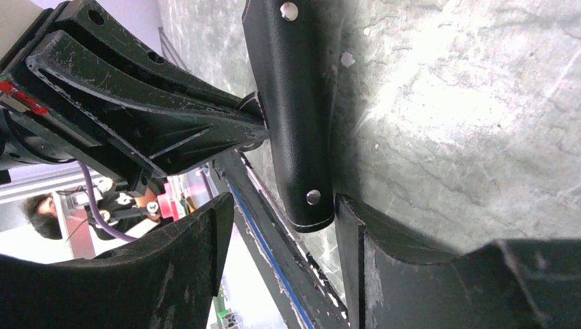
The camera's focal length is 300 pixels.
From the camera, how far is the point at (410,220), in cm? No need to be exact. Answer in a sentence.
The point at (410,220) lies at roughly 11 centimetres from the camera.
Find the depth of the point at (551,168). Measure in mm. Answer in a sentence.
Seen from the camera, the point at (551,168) lies at a depth of 69 millimetres.
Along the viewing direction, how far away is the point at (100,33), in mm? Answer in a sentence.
The point at (100,33) appears at a camera distance of 151 millimetres.
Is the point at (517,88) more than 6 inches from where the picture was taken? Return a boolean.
false
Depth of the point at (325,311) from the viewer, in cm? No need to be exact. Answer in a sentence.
The depth of the point at (325,311) is 20 centimetres.
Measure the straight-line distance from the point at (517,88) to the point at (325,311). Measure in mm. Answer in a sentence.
The direct distance between the point at (517,88) and the point at (325,311) works out to 181 millimetres.
